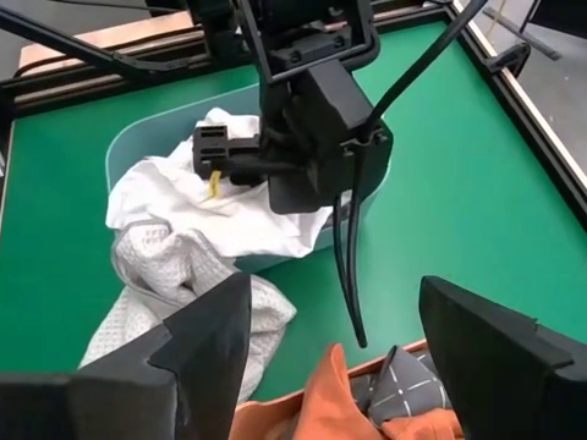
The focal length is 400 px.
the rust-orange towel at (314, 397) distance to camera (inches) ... 11.8
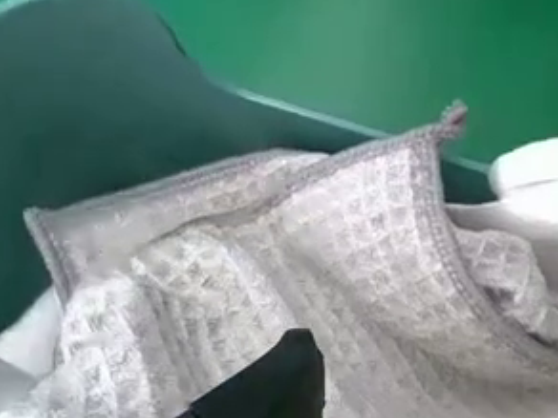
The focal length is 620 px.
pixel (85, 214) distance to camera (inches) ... 8.4
